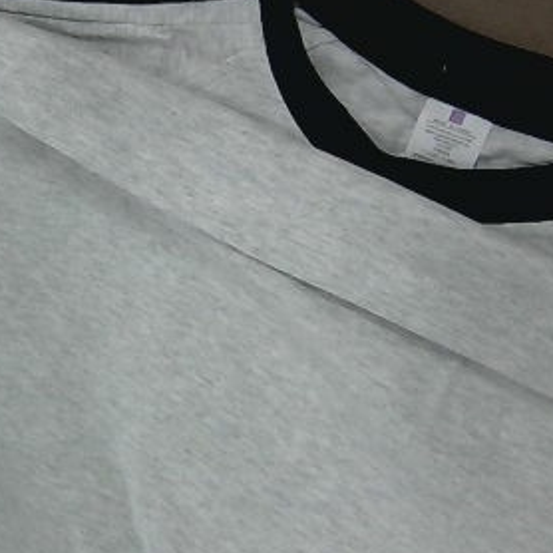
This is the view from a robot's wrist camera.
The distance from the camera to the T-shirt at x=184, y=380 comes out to sixteen inches.
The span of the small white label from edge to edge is one inch.
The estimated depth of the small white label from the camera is fourteen inches.
